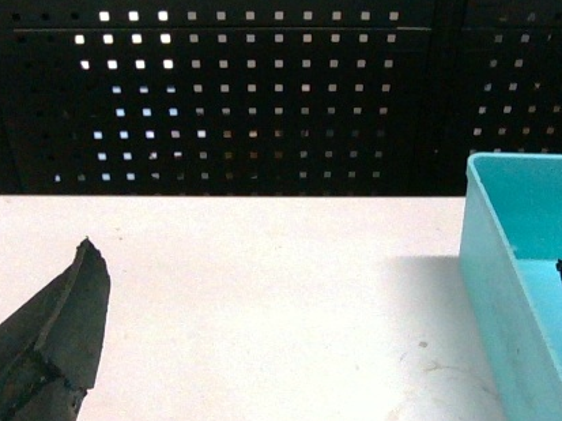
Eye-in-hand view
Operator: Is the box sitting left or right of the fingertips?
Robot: right
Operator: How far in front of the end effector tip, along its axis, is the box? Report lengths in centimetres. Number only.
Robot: 13.5
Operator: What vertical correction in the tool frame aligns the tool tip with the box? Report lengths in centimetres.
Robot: 15.6 down
